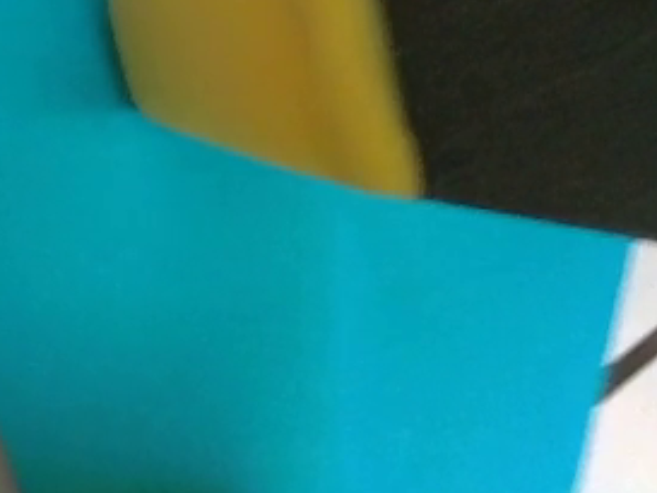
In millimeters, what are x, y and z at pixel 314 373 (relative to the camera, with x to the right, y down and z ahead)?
(-2, 15, 111)

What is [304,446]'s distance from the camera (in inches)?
4.30

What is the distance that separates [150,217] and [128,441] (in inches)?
0.93

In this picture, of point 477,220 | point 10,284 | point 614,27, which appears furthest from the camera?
point 477,220

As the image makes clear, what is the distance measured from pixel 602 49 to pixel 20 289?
5.9 cm

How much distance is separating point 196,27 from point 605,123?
37 millimetres

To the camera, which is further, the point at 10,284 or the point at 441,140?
the point at 10,284

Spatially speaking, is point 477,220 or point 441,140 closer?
point 441,140

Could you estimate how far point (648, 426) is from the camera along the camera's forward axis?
142mm

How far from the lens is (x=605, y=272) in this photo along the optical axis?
0.139 meters

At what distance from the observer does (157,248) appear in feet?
0.335

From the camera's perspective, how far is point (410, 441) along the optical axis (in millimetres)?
118

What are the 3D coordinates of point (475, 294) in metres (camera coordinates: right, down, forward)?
(0.019, 0.006, 0.126)

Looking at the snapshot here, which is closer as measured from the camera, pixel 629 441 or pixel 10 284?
pixel 10 284

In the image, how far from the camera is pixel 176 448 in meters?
0.101

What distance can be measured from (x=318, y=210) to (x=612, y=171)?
49 millimetres

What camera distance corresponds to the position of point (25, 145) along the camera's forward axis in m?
0.095

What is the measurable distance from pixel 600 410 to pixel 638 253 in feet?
0.082

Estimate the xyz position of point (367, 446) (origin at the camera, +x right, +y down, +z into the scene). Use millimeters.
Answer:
(5, 24, 114)

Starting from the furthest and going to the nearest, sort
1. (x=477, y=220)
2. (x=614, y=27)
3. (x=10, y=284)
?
(x=477, y=220) → (x=10, y=284) → (x=614, y=27)

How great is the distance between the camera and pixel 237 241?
4.24 inches

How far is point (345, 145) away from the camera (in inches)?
2.95
